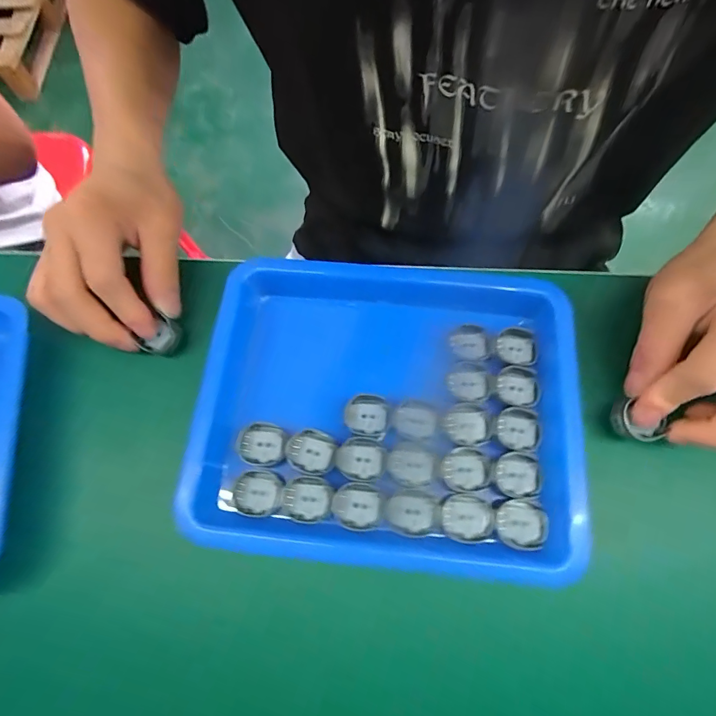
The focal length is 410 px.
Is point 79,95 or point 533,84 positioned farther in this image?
point 79,95

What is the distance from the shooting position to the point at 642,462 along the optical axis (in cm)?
31.2

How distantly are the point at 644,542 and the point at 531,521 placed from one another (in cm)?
13.3

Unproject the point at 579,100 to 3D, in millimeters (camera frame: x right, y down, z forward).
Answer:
(131, -152, 243)

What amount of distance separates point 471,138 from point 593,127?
2.92 inches

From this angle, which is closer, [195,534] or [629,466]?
[195,534]

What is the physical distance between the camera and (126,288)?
0.24 m

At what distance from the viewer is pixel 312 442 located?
0.803 feet

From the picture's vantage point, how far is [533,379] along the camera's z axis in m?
0.26

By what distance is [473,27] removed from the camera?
22.2 cm

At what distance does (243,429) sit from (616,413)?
220mm

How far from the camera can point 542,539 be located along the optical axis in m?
0.22

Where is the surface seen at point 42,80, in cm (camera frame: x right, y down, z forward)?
(-108.2, -95.2, 141.1)

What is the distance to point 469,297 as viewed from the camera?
0.28 meters

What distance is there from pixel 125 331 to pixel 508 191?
0.29 meters

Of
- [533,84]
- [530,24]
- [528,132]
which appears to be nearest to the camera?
[530,24]

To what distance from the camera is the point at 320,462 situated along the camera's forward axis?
0.24 meters

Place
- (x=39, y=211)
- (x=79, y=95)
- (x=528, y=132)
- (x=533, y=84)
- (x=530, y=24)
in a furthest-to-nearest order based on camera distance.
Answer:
(x=79, y=95) > (x=39, y=211) > (x=528, y=132) > (x=533, y=84) > (x=530, y=24)

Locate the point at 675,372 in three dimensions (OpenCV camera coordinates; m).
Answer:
(0.171, 0.008, 0.221)

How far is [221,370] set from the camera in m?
0.24

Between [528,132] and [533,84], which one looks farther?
[528,132]

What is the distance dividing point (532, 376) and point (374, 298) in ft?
0.38

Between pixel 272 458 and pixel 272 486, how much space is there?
0.02m
